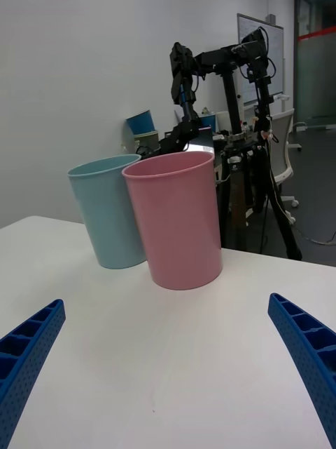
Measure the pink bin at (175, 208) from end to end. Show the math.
Actual span ≈ 26.5 cm
Endpoints: (167, 155), (178, 289)
Apparent span = √((178 - 167)² + (289 - 155)²) = 134 px
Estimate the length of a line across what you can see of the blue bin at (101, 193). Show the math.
Actual span ≈ 26.4 cm
Endpoints: (102, 159), (125, 267)
Apparent span = √((125 - 102)² + (267 - 159)²) = 110 px
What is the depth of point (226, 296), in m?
0.47
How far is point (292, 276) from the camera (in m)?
0.49
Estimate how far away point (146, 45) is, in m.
2.22
